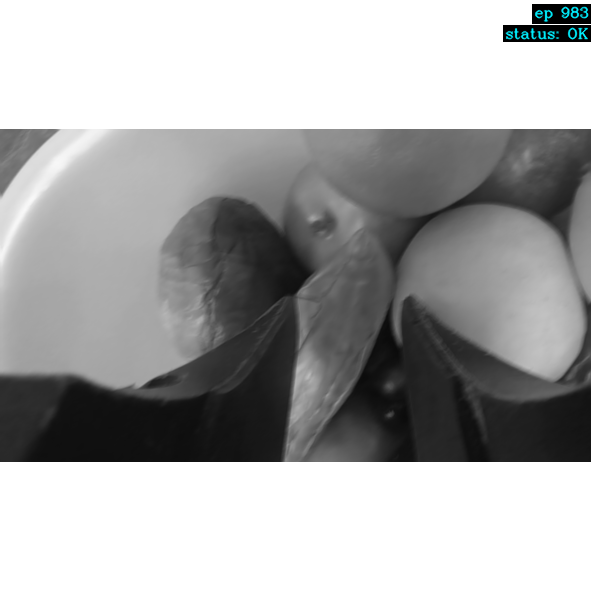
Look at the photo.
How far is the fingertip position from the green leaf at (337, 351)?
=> ~0.7 inches
